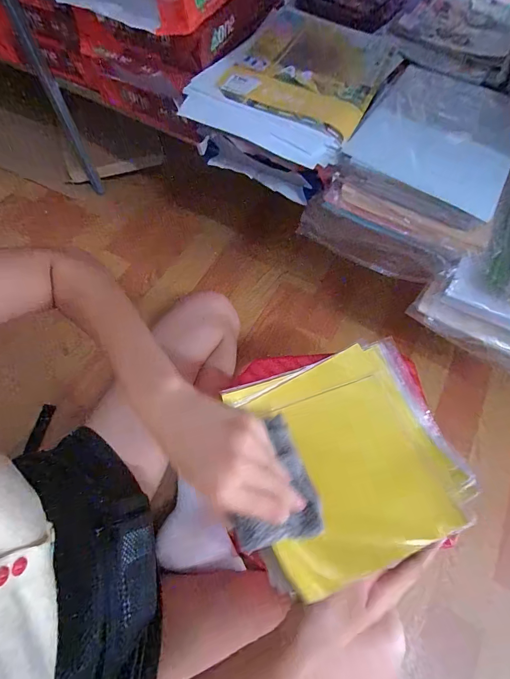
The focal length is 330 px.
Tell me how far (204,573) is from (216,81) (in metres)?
0.71

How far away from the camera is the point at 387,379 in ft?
1.33

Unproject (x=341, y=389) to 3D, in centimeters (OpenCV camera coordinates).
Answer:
(10.5, 6.1, 40.4)

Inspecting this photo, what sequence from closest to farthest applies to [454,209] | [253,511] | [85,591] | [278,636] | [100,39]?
1. [253,511]
2. [278,636]
3. [85,591]
4. [454,209]
5. [100,39]

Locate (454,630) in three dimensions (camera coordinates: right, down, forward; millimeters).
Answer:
(314, 460, 523)

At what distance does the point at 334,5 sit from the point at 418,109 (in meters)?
0.27

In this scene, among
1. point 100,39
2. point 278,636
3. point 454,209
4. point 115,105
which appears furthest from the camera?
point 115,105

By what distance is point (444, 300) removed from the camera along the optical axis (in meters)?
0.49

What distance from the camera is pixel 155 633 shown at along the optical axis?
0.38 metres

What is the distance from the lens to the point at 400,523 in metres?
0.32

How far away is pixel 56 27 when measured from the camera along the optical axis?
507mm

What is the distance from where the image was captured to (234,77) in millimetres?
473

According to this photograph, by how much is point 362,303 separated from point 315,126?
1.290 ft

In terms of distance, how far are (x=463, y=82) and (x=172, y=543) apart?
2.864 feet

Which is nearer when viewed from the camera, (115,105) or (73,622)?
(73,622)

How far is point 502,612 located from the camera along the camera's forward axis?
53.0 cm

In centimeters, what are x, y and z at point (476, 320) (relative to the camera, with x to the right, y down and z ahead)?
(32.7, -2.8, 48.9)

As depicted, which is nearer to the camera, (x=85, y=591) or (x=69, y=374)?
(x=85, y=591)

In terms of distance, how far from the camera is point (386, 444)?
1.212ft

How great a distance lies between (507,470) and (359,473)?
1.538ft

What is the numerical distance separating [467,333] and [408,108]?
0.36 metres

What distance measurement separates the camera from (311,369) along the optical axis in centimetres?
41.2

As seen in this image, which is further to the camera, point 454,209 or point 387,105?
point 387,105
